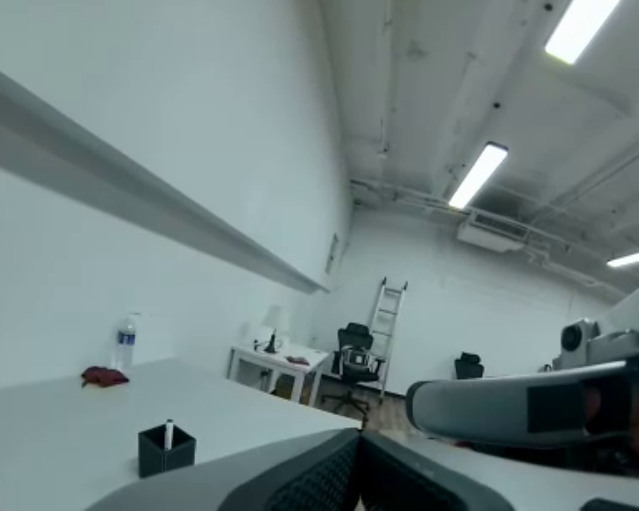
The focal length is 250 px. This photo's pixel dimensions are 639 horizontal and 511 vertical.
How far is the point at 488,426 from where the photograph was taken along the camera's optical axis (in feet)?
0.21

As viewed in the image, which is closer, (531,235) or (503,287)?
(531,235)

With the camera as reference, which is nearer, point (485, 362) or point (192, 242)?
point (192, 242)

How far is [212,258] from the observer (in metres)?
1.27

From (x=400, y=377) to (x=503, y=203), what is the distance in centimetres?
294.3

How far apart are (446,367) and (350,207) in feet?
9.34

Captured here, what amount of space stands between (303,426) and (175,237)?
901mm

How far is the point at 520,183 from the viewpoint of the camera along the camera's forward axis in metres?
2.52

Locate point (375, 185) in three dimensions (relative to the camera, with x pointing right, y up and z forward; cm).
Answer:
(74.5, 97.7, 341.8)

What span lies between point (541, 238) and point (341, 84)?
3.42 metres

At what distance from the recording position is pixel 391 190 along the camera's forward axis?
11.443 ft

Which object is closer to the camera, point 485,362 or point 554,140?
point 554,140

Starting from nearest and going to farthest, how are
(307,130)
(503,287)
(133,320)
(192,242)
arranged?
(133,320)
(192,242)
(307,130)
(503,287)

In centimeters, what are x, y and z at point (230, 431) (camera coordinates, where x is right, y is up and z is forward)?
(-27.8, -49.9, 60.1)

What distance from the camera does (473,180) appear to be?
2080mm

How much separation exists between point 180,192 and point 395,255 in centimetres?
342.7

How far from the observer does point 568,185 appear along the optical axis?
2113 millimetres

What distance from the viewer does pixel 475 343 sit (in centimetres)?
320.3

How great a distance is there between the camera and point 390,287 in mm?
3667

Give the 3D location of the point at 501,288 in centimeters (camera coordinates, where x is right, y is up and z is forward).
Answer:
(290.2, -42.3, 337.2)

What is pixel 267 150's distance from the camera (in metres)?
1.28

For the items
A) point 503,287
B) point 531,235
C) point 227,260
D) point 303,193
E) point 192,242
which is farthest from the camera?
point 503,287

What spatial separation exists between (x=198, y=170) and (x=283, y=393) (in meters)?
2.32
